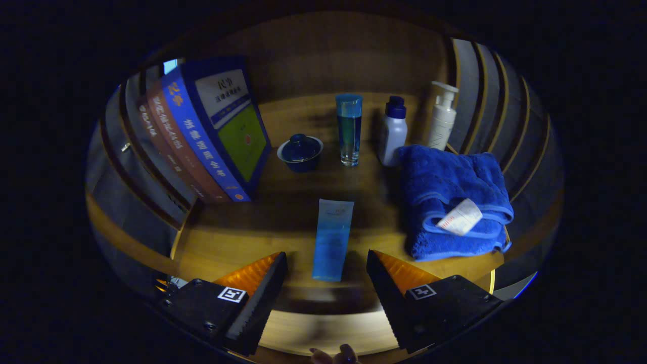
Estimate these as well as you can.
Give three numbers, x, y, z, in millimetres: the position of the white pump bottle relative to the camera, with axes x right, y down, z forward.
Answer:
(187, -132, 193)
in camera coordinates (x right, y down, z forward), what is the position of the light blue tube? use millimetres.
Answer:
(5, 67, 187)
